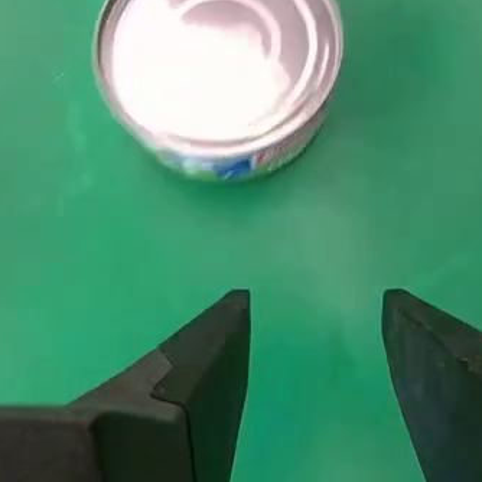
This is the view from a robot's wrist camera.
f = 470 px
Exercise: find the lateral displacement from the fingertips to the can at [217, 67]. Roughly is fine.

Left: 3 cm.

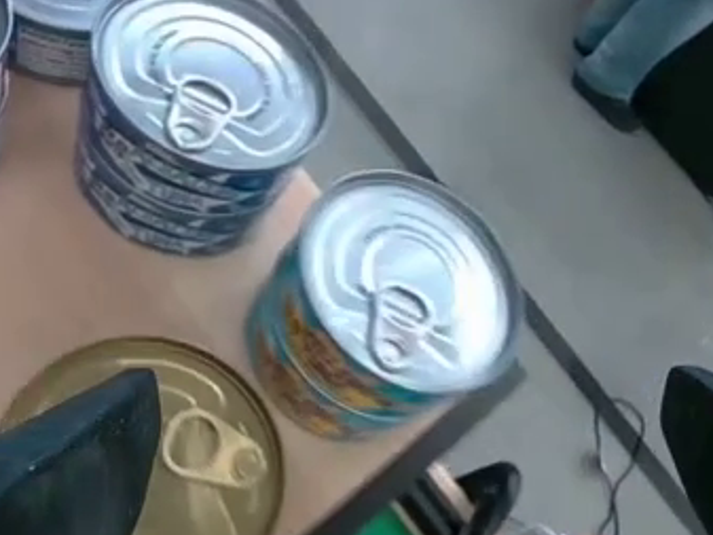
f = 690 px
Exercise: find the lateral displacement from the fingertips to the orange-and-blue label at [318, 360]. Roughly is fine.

Left: 3 cm.

